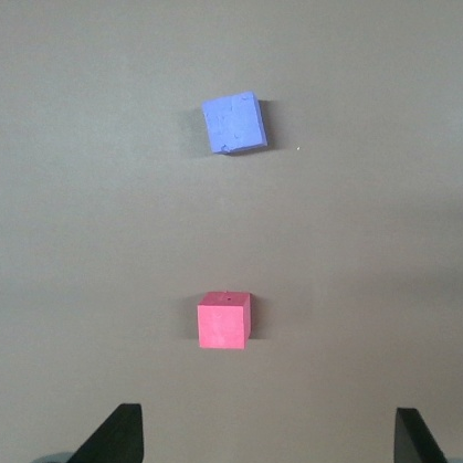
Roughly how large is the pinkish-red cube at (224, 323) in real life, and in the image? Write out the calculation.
Physical size ≈ 7.7 cm
Edge pixels: (224, 292), (224, 348)
Apparent size = 348 - 292 = 56 px
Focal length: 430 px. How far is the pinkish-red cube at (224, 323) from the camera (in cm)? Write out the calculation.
Depth = focal length × physical size / apparent size = 430 × 7.7 / 56 = 59.1 cm
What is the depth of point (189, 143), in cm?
55.8
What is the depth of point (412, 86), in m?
0.53
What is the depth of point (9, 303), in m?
0.62
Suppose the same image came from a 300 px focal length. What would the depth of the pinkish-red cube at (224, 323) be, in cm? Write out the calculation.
Depth = focal length × physical size / apparent size = 300 × 7.7 / 56 = 41.2 cm
